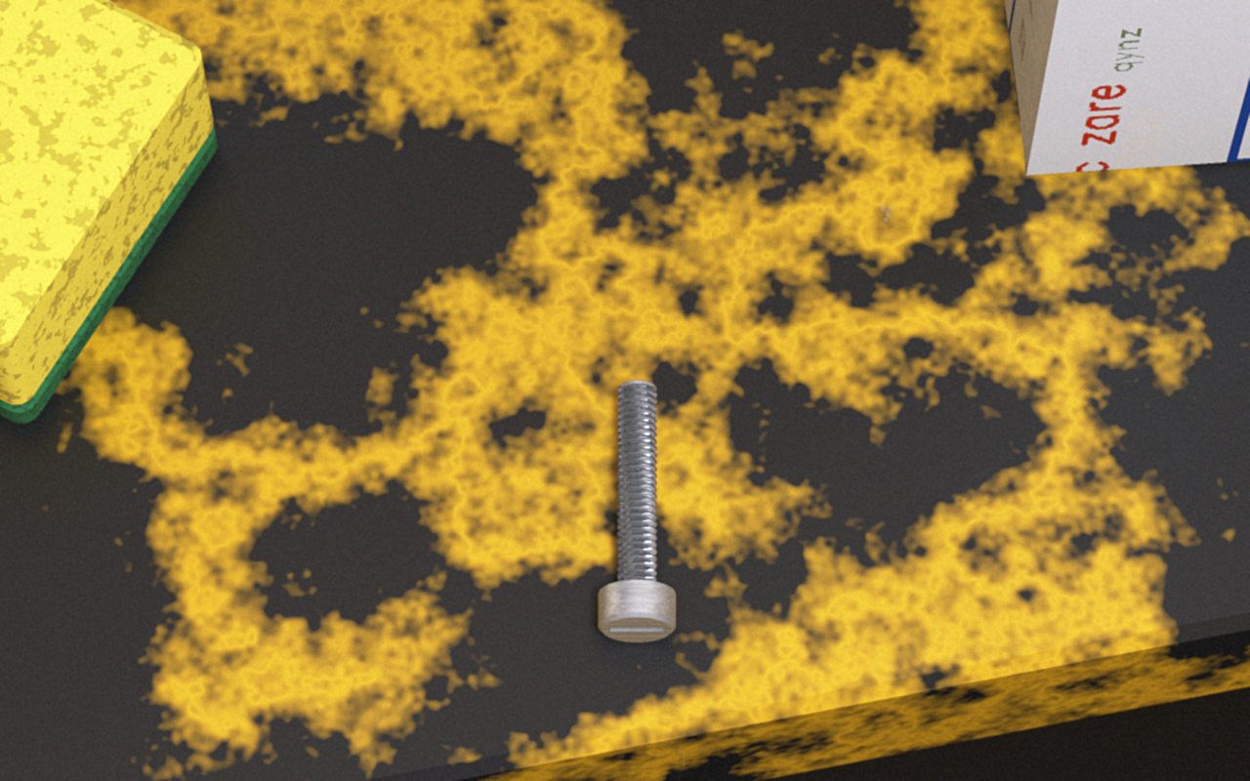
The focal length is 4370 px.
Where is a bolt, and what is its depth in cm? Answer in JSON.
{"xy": [637, 585], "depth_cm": 63.8}
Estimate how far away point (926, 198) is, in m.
0.677
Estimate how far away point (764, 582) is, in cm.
65.1
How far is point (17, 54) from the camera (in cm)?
65.2
